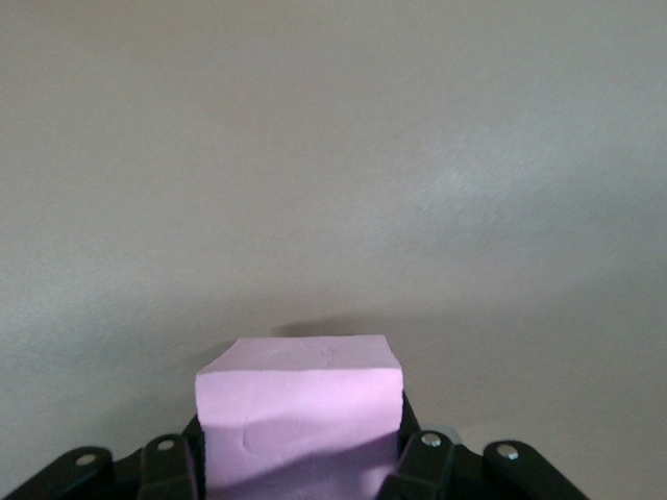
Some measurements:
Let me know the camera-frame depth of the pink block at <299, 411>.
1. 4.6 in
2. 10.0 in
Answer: 1. 4.6 in
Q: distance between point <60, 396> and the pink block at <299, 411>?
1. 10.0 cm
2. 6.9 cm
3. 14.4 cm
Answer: 3. 14.4 cm
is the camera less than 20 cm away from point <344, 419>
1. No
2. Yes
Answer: 2. Yes
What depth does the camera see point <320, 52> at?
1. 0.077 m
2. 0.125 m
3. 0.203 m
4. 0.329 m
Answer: 3. 0.203 m
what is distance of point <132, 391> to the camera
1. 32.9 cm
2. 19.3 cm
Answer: 2. 19.3 cm
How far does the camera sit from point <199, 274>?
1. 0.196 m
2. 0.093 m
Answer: 1. 0.196 m
